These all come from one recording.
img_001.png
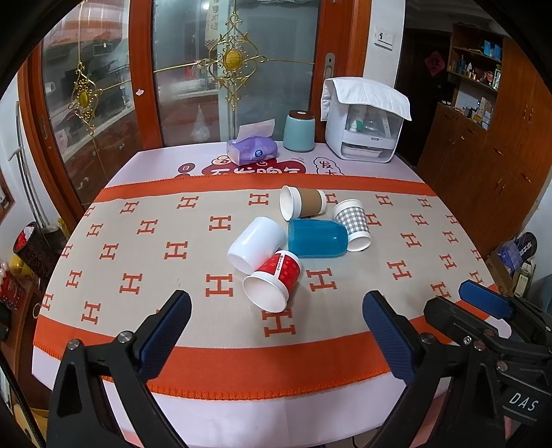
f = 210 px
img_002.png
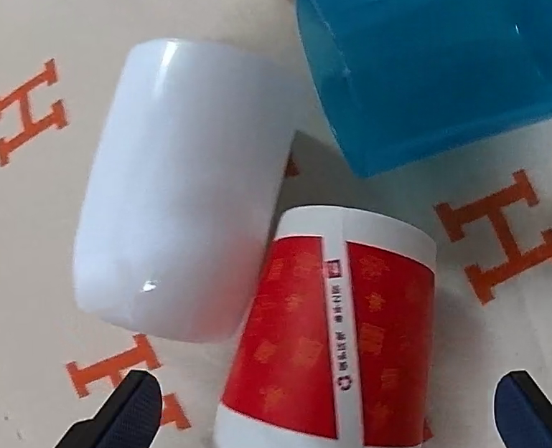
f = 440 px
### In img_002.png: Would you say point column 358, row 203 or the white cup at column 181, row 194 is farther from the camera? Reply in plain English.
Comparing the white cup at column 181, row 194 and point column 358, row 203, the more distant object is point column 358, row 203.

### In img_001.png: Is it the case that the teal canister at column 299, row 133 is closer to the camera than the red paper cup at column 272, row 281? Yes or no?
No

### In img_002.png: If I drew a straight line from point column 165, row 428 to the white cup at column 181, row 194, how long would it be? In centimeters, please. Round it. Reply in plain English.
Taking depth into account, point column 165, row 428 and the white cup at column 181, row 194 are 10 cm apart.

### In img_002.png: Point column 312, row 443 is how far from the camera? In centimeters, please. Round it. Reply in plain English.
The distance from the camera to point column 312, row 443 comes out to 10 cm.

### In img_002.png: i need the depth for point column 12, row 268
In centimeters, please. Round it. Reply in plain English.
Point column 12, row 268 is at a depth of 19 cm.

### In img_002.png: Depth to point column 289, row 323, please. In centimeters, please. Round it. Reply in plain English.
The depth of point column 289, row 323 is 11 cm.

